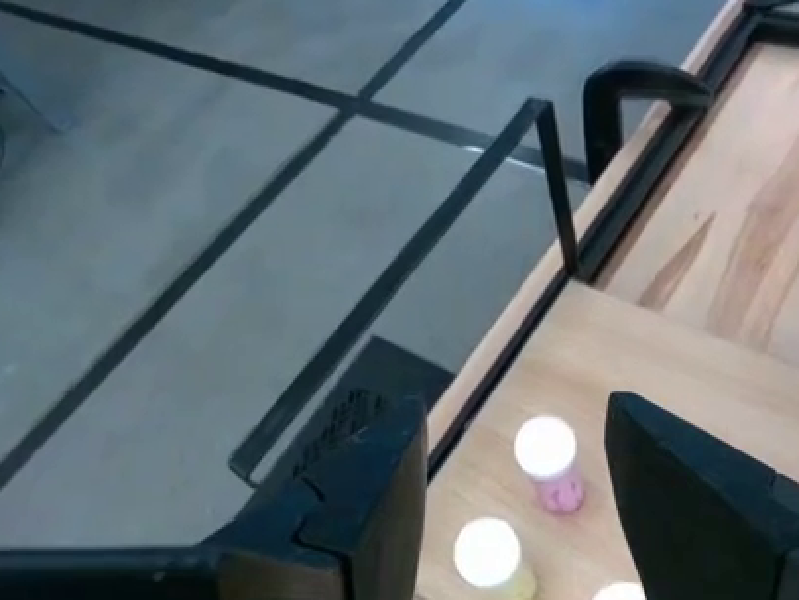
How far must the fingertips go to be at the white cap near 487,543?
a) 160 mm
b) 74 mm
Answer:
a
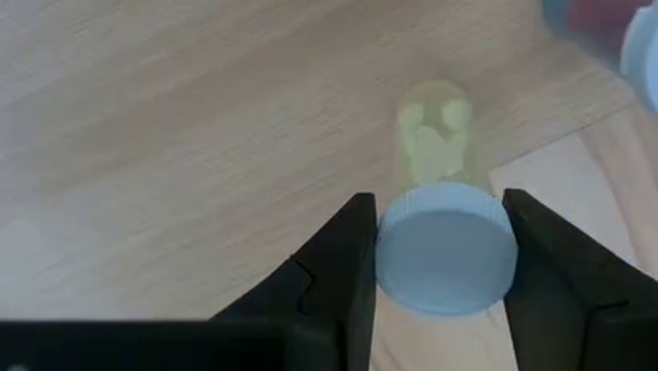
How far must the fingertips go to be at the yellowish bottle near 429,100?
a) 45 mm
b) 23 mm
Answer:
a
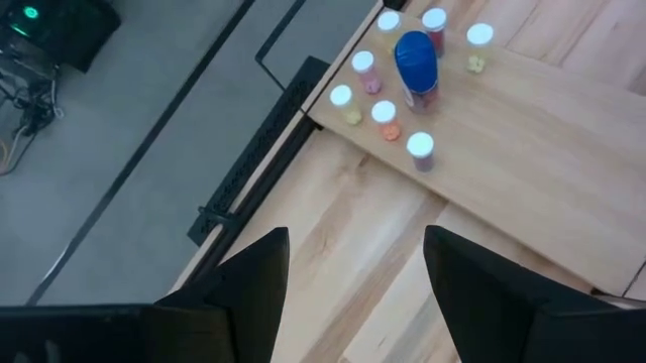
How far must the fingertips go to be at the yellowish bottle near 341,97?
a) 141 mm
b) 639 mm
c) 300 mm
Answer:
c
